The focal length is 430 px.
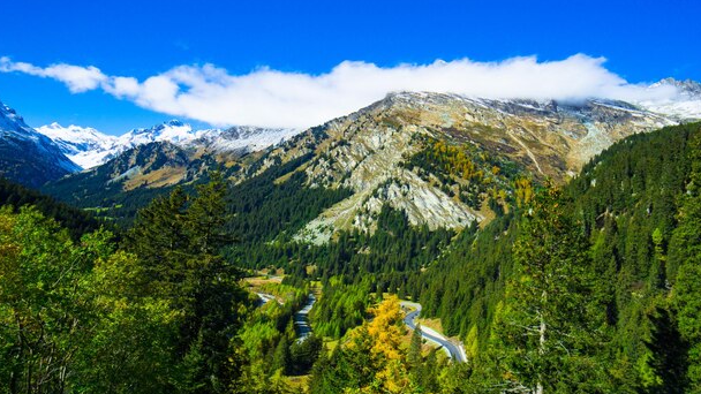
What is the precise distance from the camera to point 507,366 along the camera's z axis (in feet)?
84.4

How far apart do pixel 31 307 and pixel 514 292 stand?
24.8 metres

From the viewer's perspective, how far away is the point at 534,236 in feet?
87.7

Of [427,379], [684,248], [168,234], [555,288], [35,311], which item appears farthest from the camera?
[427,379]

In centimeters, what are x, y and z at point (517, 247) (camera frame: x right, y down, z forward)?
(1056, 319, 2719)

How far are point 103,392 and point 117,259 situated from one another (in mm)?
6029

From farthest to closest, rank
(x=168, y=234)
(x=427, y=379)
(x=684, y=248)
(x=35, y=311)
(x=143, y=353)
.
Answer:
(x=427, y=379), (x=168, y=234), (x=684, y=248), (x=143, y=353), (x=35, y=311)

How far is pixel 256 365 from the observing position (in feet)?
135

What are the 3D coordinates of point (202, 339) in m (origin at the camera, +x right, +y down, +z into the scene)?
(-9.26, 8.90, 26.60)

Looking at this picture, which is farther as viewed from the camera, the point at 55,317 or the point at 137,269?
the point at 137,269

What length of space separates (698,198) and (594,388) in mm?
13873

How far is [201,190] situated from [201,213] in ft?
6.23

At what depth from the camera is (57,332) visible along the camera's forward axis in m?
16.6

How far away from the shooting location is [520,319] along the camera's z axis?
2618 cm

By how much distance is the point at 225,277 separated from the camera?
30.5 m

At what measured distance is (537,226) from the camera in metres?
26.5

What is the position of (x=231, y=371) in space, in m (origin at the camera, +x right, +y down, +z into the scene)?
(-8.00, 11.71, 28.54)

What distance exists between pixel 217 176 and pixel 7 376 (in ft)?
63.4

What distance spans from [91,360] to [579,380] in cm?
2438

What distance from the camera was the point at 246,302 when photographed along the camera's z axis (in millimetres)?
35902

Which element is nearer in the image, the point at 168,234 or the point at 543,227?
the point at 543,227

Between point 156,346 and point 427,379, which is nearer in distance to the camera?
point 156,346

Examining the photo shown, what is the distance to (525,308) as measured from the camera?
2598cm
